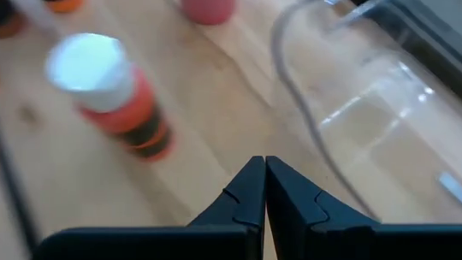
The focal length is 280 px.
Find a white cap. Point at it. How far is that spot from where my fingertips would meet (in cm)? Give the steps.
Where the fingertips would meet: at (271, 169), depth ≈ 10.9 cm
White cap: at (88, 65), depth ≈ 10.6 cm
Ahead = object depth - fingertip depth = 10.6 - 10.9 = -0.3 cm
Right of the fingertips ≈ -7.0 cm
Down from the fingertips ≈ -4.0 cm
Straight-line distance = √(ahead² + right² + down²) = √((-0.3)² + (-7.0)² + (-4.0)²) = 8.1 cm
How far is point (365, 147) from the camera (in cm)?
20.4
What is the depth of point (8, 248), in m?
0.170
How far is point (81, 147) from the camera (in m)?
0.196
